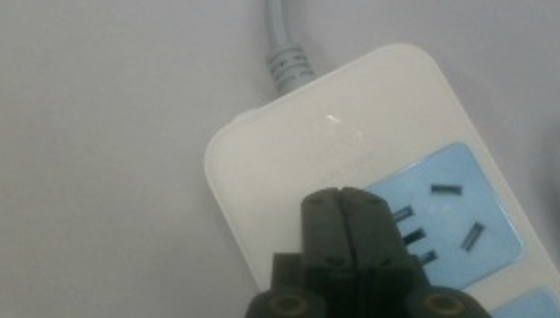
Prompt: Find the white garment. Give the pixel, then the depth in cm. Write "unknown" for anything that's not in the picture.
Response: unknown

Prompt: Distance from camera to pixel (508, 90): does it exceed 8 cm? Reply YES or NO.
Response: YES

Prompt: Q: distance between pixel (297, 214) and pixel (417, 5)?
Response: Roughly 8.9 cm

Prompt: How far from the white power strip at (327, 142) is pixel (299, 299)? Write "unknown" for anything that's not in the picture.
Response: Roughly 6.3 cm

